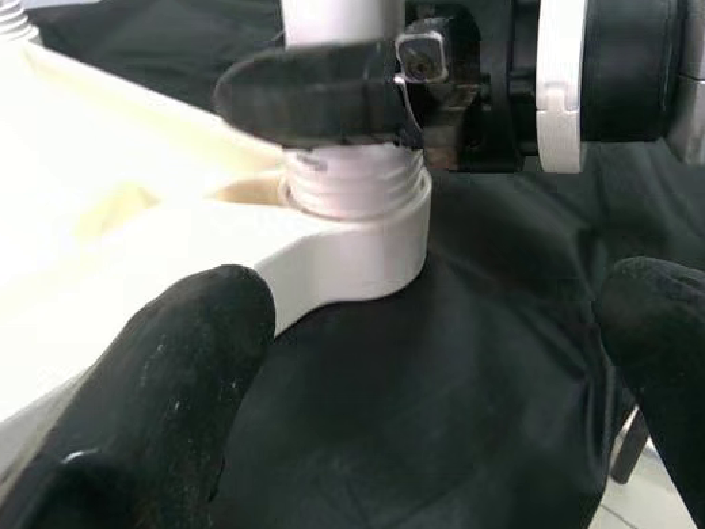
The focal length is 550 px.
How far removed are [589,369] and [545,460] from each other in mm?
39

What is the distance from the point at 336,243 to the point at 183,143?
0.106m

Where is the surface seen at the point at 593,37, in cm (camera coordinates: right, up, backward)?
(5.7, 5.4, -12.4)

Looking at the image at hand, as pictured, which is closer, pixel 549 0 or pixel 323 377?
pixel 549 0

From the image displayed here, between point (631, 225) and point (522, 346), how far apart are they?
0.082 meters

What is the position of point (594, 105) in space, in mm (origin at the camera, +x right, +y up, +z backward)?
(60, 39, -131)

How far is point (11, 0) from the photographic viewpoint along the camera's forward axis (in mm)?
324

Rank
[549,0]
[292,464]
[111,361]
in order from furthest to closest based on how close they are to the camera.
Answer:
[292,464], [549,0], [111,361]

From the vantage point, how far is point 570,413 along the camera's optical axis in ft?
0.507

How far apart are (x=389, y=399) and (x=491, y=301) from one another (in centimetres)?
5.6

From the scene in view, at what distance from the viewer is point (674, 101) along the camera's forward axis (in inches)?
5.01

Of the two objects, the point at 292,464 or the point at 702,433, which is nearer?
the point at 702,433

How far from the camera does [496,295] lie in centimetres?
19.3

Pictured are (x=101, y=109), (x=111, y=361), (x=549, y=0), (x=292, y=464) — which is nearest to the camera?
(x=111, y=361)

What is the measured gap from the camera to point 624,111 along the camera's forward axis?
0.130 metres

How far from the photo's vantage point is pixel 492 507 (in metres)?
0.131

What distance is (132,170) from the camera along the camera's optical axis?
0.238 metres

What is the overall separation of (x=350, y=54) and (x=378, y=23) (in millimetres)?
21

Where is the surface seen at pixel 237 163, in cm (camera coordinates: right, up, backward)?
(-4.6, 4.1, -22.5)

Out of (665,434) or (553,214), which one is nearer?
(665,434)

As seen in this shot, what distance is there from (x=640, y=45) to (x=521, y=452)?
0.346ft

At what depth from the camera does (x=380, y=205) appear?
17.4 centimetres

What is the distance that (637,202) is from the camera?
0.223m
